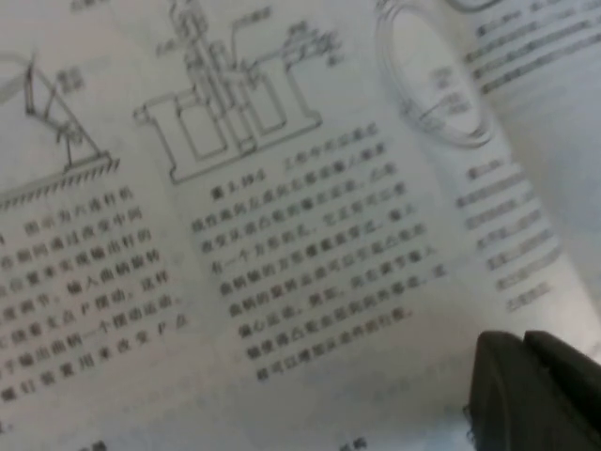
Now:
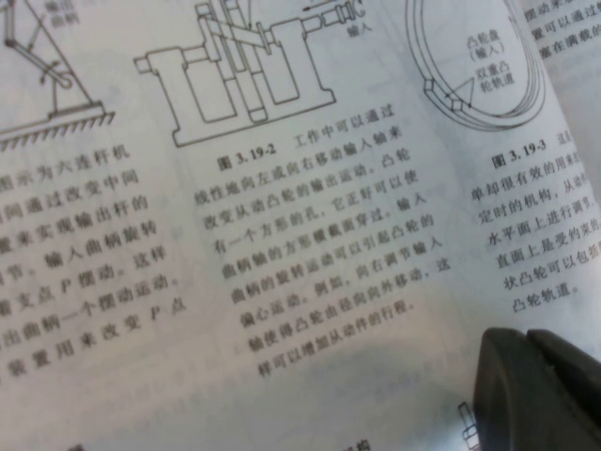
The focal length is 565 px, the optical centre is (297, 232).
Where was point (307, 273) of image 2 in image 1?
[301, 286]
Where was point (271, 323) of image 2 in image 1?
[268, 333]
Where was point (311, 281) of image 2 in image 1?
[305, 293]
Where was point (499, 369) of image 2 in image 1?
on the gripper
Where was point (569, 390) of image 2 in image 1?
on the gripper
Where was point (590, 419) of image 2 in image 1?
on the gripper
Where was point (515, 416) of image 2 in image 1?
on the gripper
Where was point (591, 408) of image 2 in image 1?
on the gripper
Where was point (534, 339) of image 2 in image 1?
on the gripper
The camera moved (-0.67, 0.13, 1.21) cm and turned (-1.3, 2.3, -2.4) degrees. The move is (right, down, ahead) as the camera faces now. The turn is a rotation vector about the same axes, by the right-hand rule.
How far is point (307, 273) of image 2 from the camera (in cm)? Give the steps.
Same point in image 1: (301, 286)
Lens distortion: small
With the camera's turn undone = (301, 286) rotated by (1.3, -2.3, 2.4) degrees = (276, 273)
Parallax in x = 276 − 307 = -31 px
Pixels from centre = 276 − 297 = -21 px
Depth = (focal length × move right − pixels from centre × move ahead) / parallax = (565 × (-0.67) − (-21) × 1.21) / (-31) = (-378.55 − (-25.41)) / (-31) = -353.14 / (-31) = 11.4 cm
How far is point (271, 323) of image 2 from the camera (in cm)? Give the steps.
Same point in image 1: (268, 333)
Lens distortion: small
With the camera's turn undone = (268, 333) rotated by (1.3, -2.3, 2.4) degrees = (241, 318)
Parallax in x = 241 − 271 = -30 px
Pixels from centre = 241 − 297 = -56 px
Depth = (focal length × move right − pixels from centre × move ahead) / parallax = (565 × (-0.67) − (-56) × 1.21) / (-30) = (-378.55 − (-67.76)) / (-30) = -310.79 / (-30) = 10.4 cm
